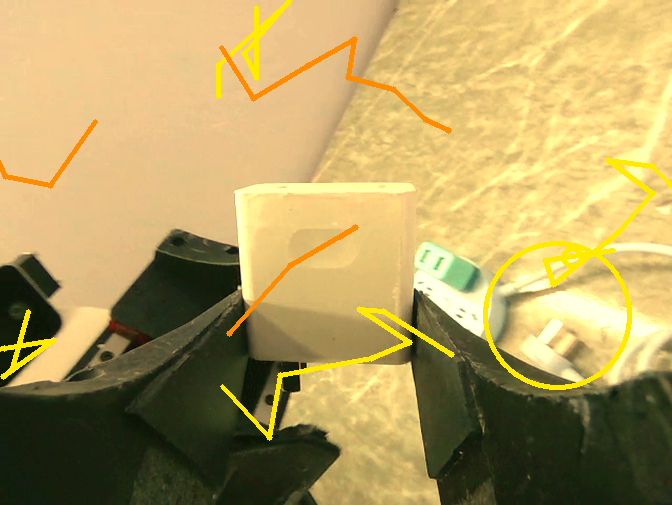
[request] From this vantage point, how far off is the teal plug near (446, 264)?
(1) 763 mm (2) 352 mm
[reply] 2
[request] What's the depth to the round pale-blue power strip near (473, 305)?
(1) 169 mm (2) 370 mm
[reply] 2
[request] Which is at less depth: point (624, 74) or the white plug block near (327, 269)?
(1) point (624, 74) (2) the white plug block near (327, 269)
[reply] 2
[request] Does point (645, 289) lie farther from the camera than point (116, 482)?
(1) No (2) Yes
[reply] 2
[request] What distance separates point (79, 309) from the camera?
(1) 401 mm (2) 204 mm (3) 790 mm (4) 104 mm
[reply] 2
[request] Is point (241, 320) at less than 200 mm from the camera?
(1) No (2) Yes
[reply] 2
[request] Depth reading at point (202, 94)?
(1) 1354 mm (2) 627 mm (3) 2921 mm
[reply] 2
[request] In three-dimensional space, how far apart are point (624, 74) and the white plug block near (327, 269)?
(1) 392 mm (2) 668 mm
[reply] 1
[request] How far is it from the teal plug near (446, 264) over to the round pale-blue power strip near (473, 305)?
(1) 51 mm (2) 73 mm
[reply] 1
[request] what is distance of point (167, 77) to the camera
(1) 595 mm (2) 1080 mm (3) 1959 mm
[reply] 1
